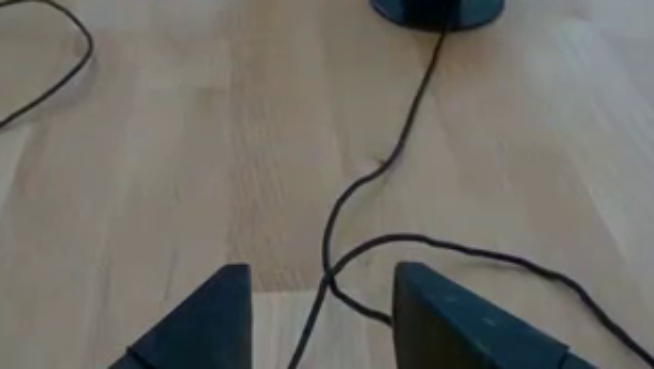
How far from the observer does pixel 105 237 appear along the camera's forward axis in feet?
0.785

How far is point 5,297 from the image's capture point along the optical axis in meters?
0.219

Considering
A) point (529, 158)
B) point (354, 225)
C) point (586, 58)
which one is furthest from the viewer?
point (586, 58)

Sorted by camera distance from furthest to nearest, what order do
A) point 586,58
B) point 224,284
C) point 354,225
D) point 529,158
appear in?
1. point 586,58
2. point 529,158
3. point 354,225
4. point 224,284

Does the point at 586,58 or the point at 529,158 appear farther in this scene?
the point at 586,58

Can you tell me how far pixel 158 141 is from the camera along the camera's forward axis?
0.278 m

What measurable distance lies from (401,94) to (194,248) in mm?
118

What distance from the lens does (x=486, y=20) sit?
1.129ft

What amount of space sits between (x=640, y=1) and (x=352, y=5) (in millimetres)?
143

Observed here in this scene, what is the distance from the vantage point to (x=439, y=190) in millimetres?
259

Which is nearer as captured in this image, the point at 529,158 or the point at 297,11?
the point at 529,158

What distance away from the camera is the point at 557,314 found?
0.219m

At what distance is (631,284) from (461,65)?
13.0 cm

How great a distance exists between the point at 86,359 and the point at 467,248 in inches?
5.06

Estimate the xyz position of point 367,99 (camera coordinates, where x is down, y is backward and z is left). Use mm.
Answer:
(-37, -300, -17)

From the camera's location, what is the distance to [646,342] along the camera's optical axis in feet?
0.699

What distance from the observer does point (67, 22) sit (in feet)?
1.139

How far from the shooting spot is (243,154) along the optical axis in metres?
0.273

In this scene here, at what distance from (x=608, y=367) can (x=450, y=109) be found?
0.412ft

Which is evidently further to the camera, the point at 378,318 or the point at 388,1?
the point at 388,1

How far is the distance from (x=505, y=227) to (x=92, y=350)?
144 mm

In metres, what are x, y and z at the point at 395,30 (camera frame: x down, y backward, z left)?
(-0.075, -0.341, -0.032)

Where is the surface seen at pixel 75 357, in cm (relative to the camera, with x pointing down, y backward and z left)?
(5.2, -20.3, 7.6)
